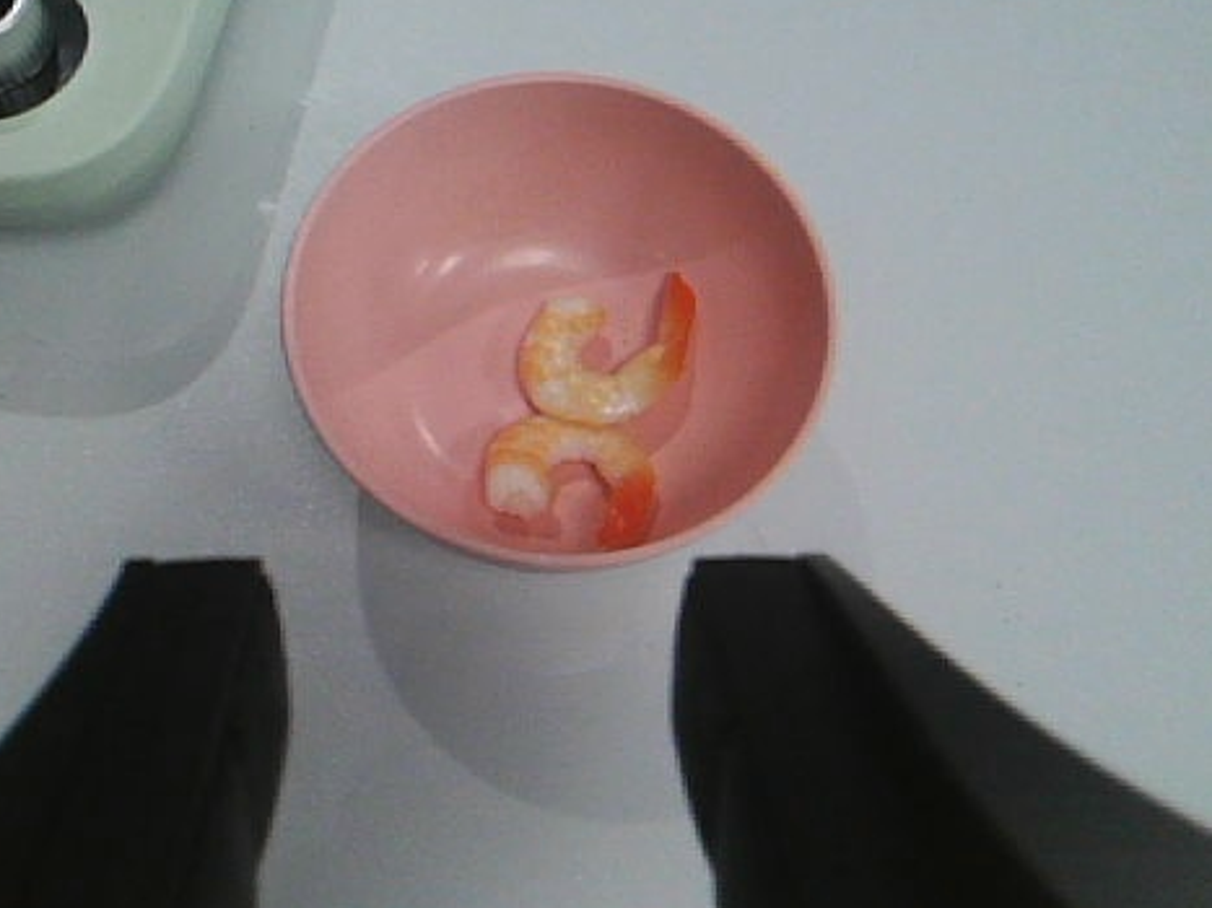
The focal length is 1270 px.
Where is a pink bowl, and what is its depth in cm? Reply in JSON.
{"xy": [517, 190], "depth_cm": 35.6}
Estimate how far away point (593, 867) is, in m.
0.304
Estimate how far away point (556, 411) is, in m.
0.342
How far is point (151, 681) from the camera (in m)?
0.092
